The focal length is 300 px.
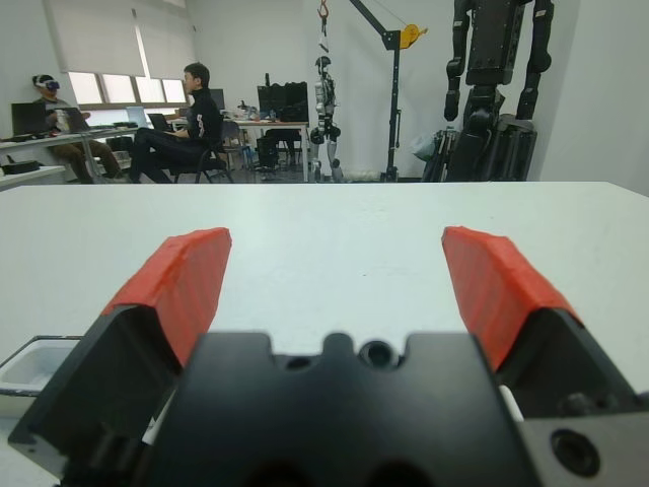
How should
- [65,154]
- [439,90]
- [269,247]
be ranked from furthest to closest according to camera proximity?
[439,90] > [65,154] > [269,247]

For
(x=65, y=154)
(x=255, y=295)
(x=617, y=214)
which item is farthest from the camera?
(x=65, y=154)

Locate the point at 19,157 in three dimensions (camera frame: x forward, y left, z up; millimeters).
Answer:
(1833, 1971, 659)

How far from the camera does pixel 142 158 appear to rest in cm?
227.5

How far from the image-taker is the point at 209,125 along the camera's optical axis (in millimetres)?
2492

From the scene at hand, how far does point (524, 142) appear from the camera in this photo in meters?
1.97

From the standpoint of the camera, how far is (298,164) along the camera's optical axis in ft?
11.80

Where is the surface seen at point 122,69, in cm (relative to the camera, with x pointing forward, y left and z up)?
(332.4, 236.7, 215.9)

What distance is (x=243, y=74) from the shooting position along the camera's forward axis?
3.72 metres

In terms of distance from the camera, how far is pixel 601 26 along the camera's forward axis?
1447 mm

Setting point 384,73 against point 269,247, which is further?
point 384,73

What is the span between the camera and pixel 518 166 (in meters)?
2.05

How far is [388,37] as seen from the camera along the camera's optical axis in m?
2.25

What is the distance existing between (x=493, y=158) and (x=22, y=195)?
222.7 cm

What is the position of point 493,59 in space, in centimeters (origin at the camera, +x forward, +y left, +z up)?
(129.9, -69.0, 88.2)

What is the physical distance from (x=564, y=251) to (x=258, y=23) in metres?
4.22

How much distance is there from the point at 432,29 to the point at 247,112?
209.4cm

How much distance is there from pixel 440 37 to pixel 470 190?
2.78 metres

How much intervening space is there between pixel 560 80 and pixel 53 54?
4.01 metres

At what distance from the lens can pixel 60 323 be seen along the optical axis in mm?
238

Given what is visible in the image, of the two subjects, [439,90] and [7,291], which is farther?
[439,90]

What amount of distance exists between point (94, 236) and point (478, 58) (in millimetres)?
1605

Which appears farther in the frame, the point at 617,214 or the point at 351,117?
the point at 351,117
